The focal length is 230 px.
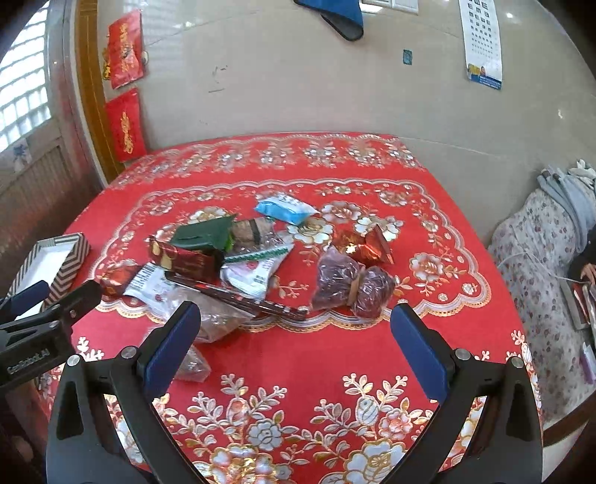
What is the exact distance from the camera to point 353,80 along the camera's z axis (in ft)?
1.69

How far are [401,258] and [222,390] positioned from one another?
24.0 centimetres

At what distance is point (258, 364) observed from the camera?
17.8 centimetres

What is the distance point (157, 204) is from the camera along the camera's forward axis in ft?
1.23

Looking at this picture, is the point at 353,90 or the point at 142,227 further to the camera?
the point at 353,90

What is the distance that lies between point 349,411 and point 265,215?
0.27 metres

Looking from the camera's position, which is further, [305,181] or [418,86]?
[418,86]

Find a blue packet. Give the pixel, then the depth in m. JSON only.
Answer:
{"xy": [285, 207], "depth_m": 0.297}

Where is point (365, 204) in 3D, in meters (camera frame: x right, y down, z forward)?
(0.109, -0.059, 0.340)

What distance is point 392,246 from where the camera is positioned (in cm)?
27.3

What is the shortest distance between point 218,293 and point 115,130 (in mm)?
849

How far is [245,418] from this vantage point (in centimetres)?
14.1

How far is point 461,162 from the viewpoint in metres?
0.62

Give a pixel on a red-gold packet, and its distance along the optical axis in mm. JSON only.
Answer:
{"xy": [363, 244], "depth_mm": 235}

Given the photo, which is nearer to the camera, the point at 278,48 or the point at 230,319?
the point at 230,319

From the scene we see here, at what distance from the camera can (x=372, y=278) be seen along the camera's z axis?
0.19 meters

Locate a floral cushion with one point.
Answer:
(536,261)

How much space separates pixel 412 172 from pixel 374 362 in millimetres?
399

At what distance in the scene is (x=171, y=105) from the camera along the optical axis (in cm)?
56.0

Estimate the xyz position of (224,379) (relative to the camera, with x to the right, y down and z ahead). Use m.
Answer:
(-0.062, 0.118, 0.167)
